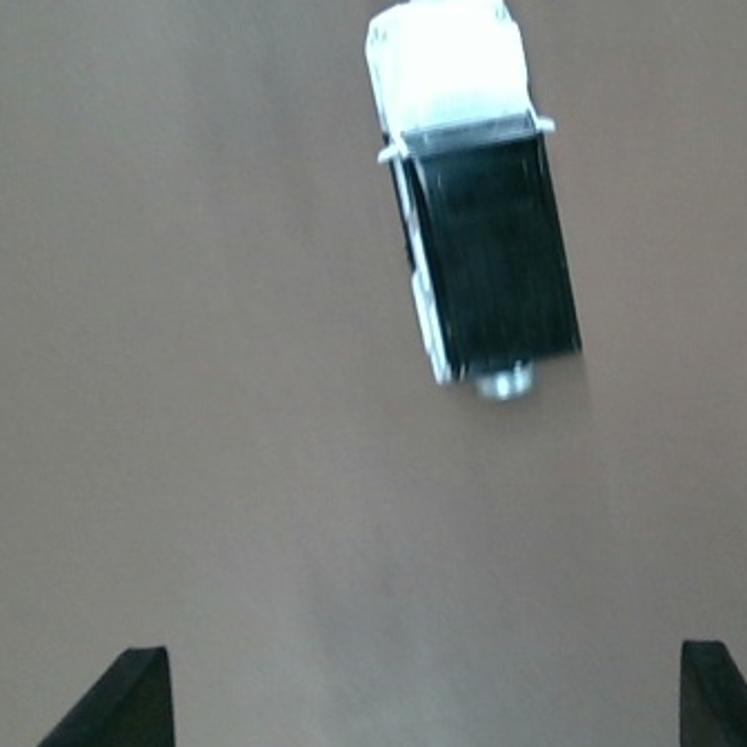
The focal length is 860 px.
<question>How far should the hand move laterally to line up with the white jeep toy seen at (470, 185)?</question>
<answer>6 mm right</answer>
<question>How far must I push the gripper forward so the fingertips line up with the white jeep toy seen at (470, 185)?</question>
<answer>108 mm</answer>
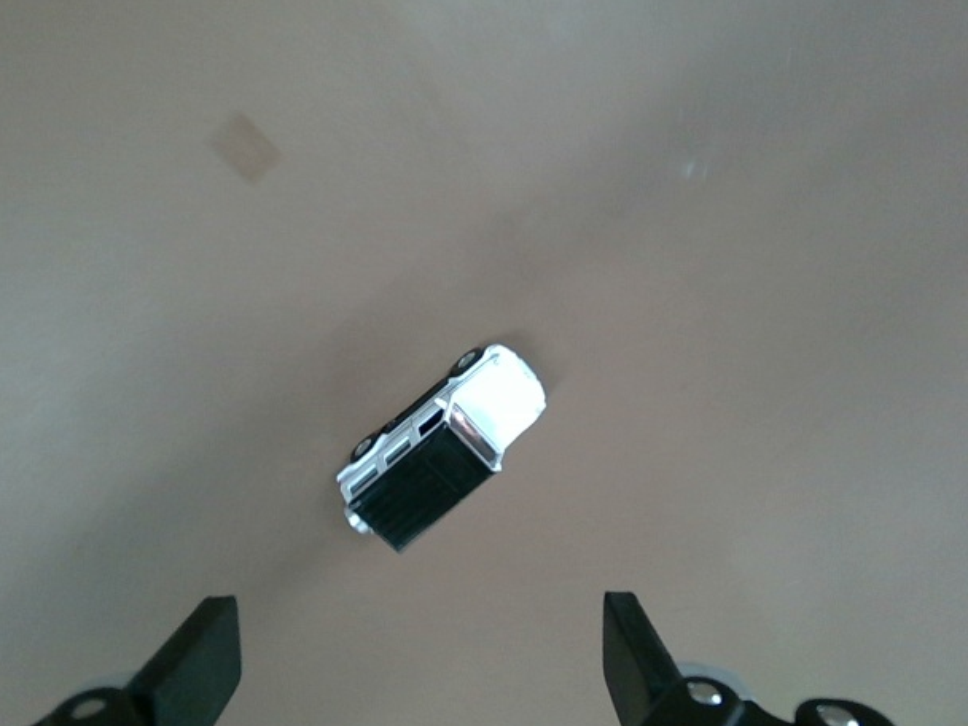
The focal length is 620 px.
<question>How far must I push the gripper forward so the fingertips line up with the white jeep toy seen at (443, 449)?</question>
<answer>171 mm</answer>
